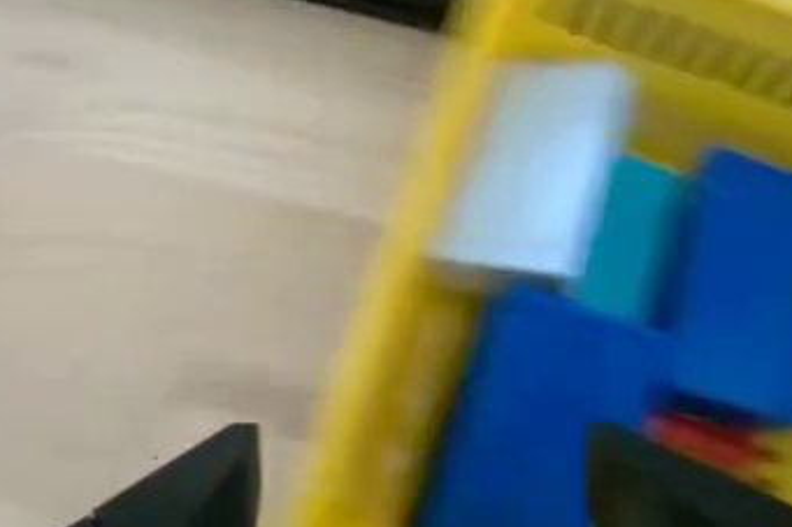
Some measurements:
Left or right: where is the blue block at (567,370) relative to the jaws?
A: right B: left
A
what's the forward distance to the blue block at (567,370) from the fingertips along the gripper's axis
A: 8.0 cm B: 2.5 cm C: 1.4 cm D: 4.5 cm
D
